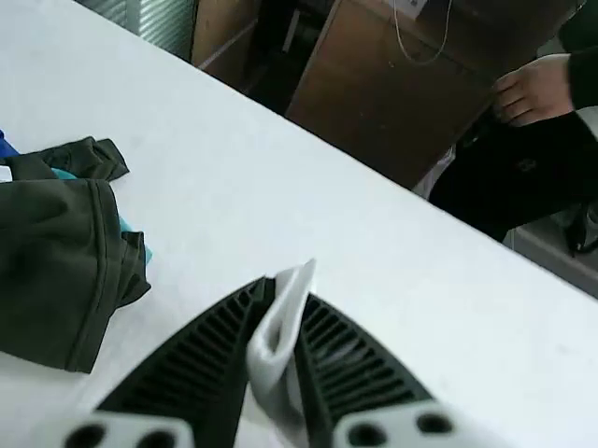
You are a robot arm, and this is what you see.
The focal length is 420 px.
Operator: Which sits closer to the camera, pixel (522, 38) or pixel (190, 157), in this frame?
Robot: pixel (190, 157)
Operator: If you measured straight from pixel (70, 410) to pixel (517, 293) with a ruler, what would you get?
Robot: roughly 50.9 centimeters
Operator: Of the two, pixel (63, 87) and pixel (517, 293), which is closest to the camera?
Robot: pixel (63, 87)
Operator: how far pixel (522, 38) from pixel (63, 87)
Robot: roughly 142.5 centimeters
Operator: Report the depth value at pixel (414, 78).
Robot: roughly 140.6 centimeters
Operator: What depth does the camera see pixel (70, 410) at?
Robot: roughly 30.5 centimeters
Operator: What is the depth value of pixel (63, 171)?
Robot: roughly 37.3 centimeters
